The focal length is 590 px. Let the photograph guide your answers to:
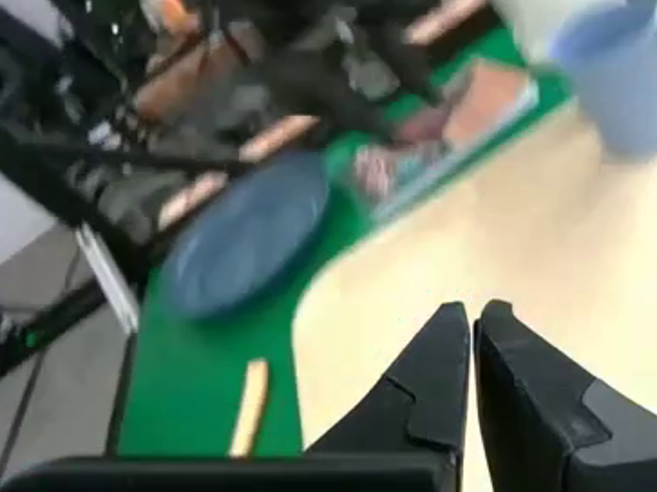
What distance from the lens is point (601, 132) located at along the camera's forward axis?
1.438 ft

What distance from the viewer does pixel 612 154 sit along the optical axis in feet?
1.472

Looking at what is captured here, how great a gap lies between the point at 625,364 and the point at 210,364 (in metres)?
0.410

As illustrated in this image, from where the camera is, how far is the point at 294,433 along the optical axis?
18.64 inches

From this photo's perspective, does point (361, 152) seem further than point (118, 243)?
No

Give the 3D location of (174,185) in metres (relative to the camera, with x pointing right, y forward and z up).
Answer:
(-0.239, 0.986, 0.097)

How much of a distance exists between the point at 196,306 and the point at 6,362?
1.327 ft

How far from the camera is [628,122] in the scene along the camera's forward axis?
0.412 meters

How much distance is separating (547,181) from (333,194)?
0.907ft

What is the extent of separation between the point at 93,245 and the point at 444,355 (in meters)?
0.808

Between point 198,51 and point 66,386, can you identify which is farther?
point 66,386

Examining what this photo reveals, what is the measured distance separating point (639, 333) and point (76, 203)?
700mm

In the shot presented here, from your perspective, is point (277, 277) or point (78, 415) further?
point (78, 415)

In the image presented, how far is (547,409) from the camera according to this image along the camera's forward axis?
6.3 centimetres

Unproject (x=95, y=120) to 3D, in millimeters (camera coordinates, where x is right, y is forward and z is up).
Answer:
(-700, 1921, 386)

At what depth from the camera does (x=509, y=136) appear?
54.9cm

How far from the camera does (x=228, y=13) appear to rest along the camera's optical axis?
1.094ft

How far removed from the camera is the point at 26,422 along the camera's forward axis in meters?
3.052

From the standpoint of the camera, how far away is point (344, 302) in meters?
0.544

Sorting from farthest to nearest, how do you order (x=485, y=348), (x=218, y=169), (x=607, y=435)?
(x=218, y=169) → (x=485, y=348) → (x=607, y=435)

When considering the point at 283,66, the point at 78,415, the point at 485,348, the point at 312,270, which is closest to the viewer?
the point at 485,348

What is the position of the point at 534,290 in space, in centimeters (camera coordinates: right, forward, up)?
(15.1, 41.0, -3.2)

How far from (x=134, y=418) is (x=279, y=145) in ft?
1.320
